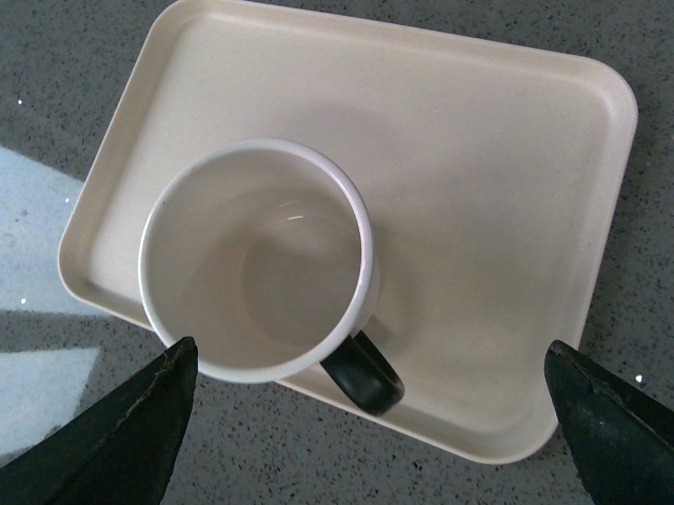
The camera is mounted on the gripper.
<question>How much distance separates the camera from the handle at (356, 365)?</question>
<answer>6.3 inches</answer>
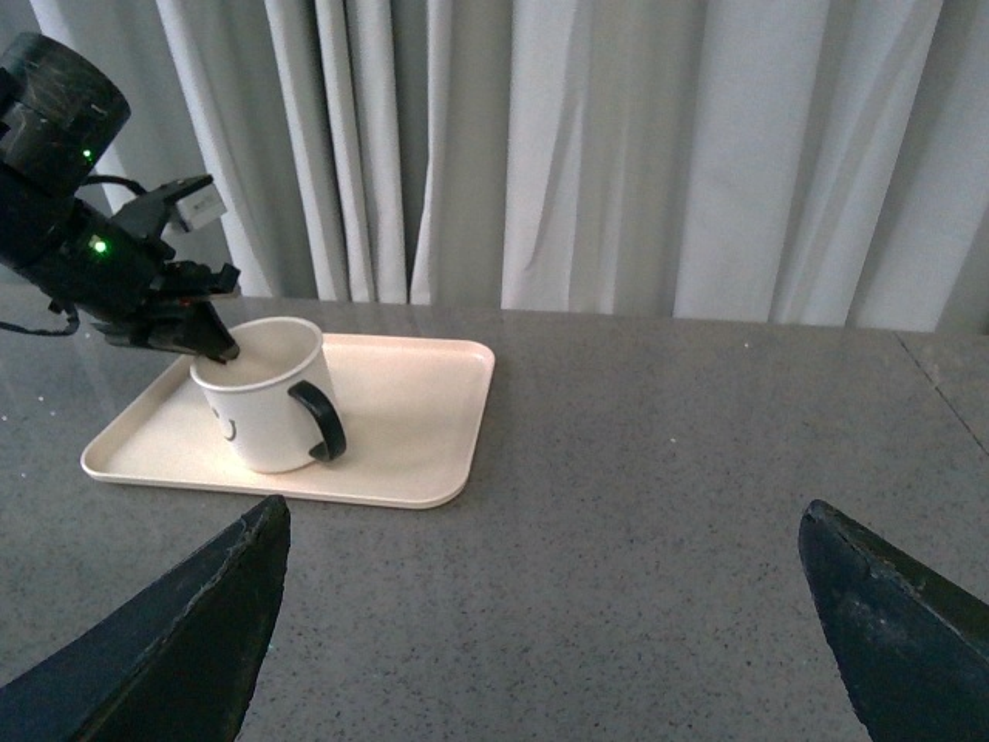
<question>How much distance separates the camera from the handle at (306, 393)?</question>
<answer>16.5 inches</answer>
